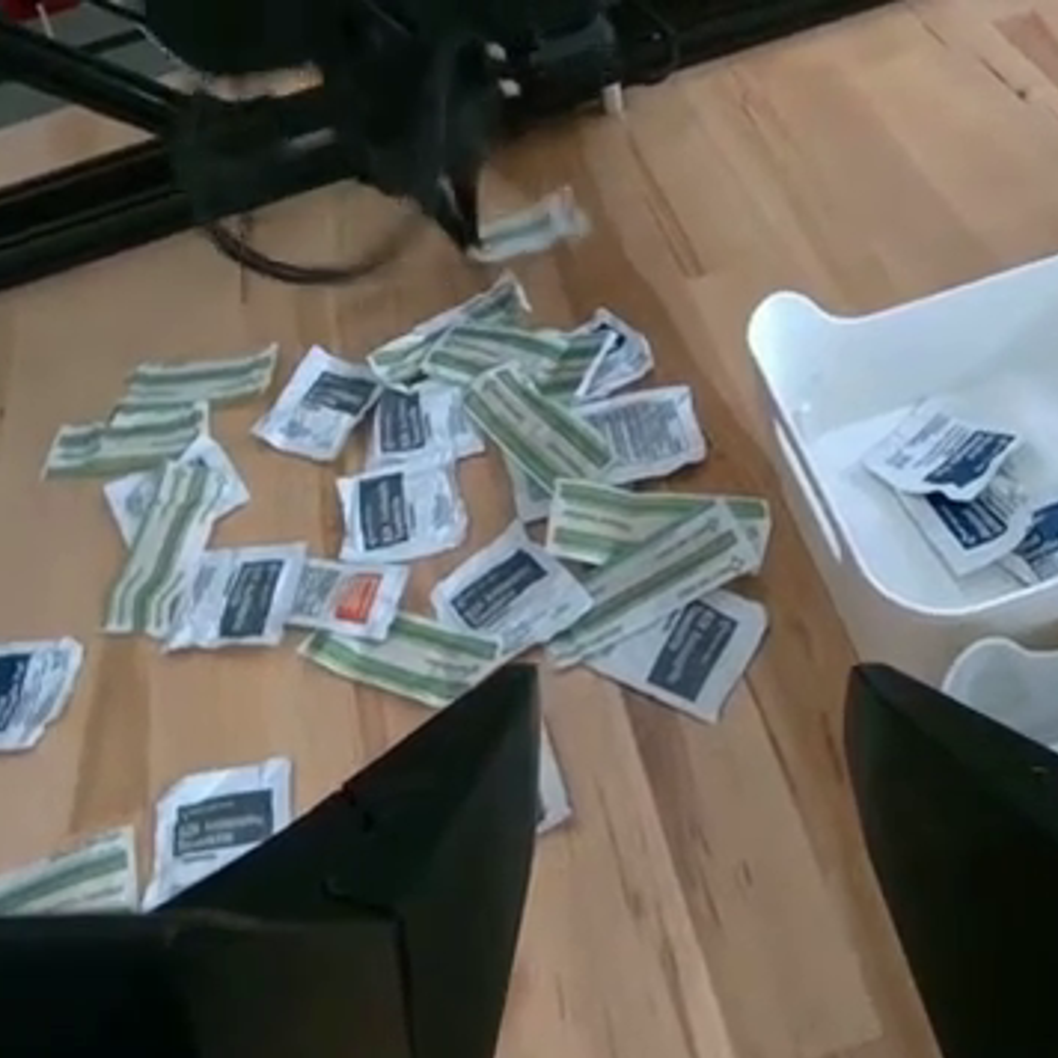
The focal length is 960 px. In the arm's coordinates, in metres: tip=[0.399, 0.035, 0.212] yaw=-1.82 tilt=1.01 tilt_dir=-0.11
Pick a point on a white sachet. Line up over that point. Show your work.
White sachet: pixel (224, 806)
Spot straight below the gripper: (814, 1024)
Error right in the image ~ -0.202 m
Error up in the image ~ 0.076 m
Image right, in the arm's axes = (cos(yaw), sin(yaw)) = (cos(-1.82), sin(-1.82)) = (-0.247, -0.969)
Image up, in the arm's axes = (-sin(yaw), cos(yaw)) = (0.969, -0.247)
Move = error right * image right + error up * image up = -0.202 * (-0.247, -0.969) + 0.076 * (0.969, -0.247) = (0.124, 0.177) m
Target = tip + move = (0.399, 0.035) + (0.124, 0.177) = (0.523, 0.212) m
Distance to move = sqrt(0.124**2 + 0.177**2) = 0.216 m
Lined up to begin with (within 0.02 m)? 0.216 >= 0.02, so no
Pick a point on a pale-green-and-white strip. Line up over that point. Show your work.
Pale-green-and-white strip: pixel (429, 658)
Spot straight below the gripper: (814, 1024)
Error right in the image ~ -0.129 m
Error up in the image ~ 0.128 m
Image right, in the arm's axes = (cos(yaw), sin(yaw)) = (cos(-1.82), sin(-1.82)) = (-0.247, -0.969)
Image up, in the arm's axes = (-sin(yaw), cos(yaw)) = (0.969, -0.247)
Move = error right * image right + error up * image up = -0.129 * (-0.247, -0.969) + 0.128 * (0.969, -0.247) = (0.156, 0.093) m
Target = tip + move = (0.399, 0.035) + (0.156, 0.093) = (0.555, 0.128) m
Distance to move = sqrt(0.156**2 + 0.093**2) = 0.182 m
Lined up to begin with (within 0.02 m)? 0.182 >= 0.02, so no
